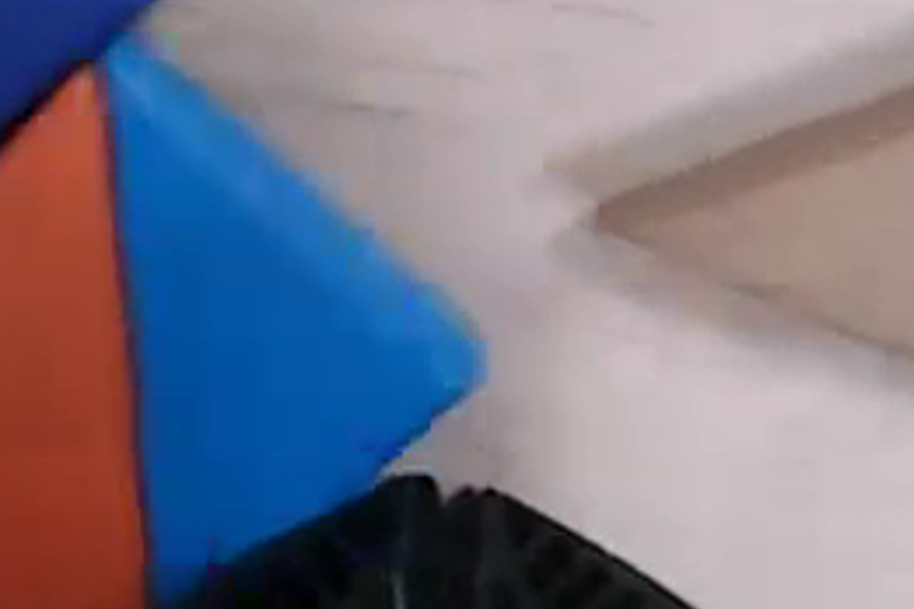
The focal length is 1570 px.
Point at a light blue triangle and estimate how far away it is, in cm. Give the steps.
Pixel: (295, 355)
Edges: (130, 323), (437, 295)
Span in the image = sqrt((437 - 130)^2 + (323 - 295)^2) = 308 px
True span ≈ 2.3 cm
Depth = focal length * true span / span in the image = 1570 * 2.3 / 308 = 11.7 cm
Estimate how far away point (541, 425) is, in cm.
12.6
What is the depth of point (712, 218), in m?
0.12
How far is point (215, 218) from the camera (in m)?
0.12
